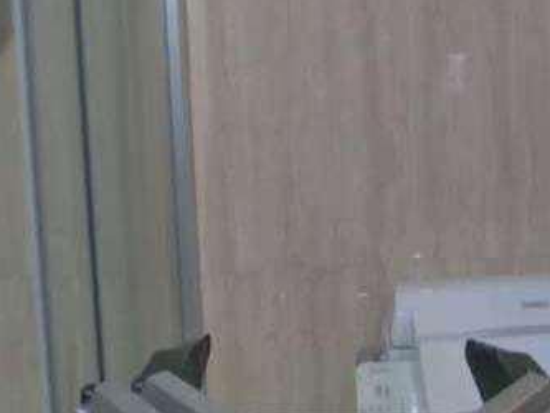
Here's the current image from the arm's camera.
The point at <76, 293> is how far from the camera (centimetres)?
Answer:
Depth: 65.7 cm.
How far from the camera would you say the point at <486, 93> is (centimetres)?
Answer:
It's 101.2 cm away.
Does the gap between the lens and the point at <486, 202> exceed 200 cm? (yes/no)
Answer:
no
